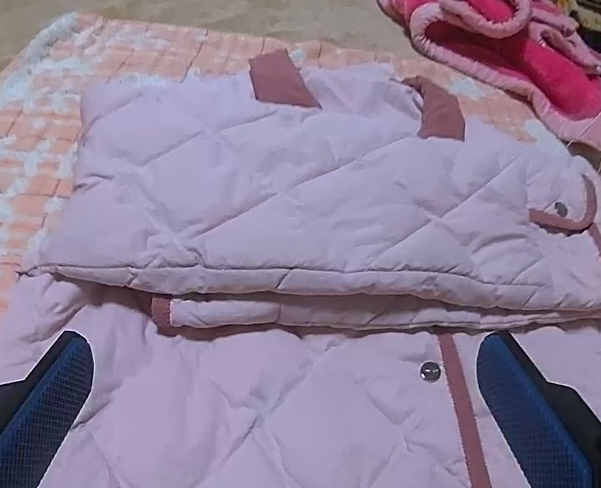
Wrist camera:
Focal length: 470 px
Operator: How far off is the point at <299, 298> from whoever took this picture? I need it in cm. Round it.
Robot: about 29 cm
Operator: Please determine how far apart the point at <475, 408> and the point at <213, 251> are. I need it in cm. Round it.
Robot: about 20 cm
Operator: Depth check: which is nearer the camera, the point at <106, 169> or the point at <562, 444>?
Robot: the point at <562, 444>
Operator: What's the z-distance of the point at <475, 408> from the camera? I need it in cm. Round it.
Robot: about 28 cm
Operator: What's the z-distance of the point at <97, 176> from the camera? I need it in cm. Round it.
Robot: about 29 cm
Operator: Compute the depth of the point at <521, 244> in camera coordinates. I need it in cm. Round it.
Robot: about 34 cm
Operator: Can you tell how far the point at <213, 251> is from the camera? I need it in cm. Round it.
Robot: about 27 cm
Operator: The point at <562, 444> and the point at <106, 169>: distance? I need it in cm. Round it.
Robot: about 30 cm
